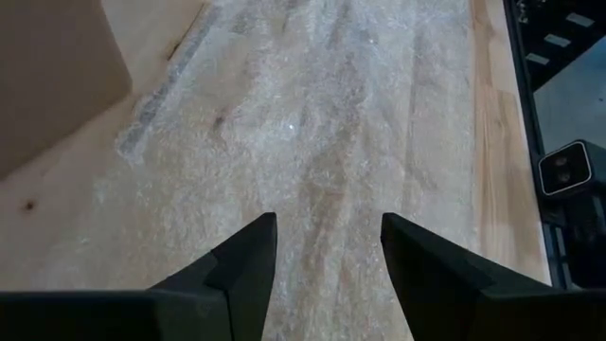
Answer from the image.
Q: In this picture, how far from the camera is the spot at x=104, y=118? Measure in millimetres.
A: 236 mm
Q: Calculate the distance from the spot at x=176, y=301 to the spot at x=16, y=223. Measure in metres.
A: 0.226 m
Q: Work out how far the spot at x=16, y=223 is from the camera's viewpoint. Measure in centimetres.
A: 19.1 cm
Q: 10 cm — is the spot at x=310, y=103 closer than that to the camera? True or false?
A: false
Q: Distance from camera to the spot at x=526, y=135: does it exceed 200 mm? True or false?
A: true
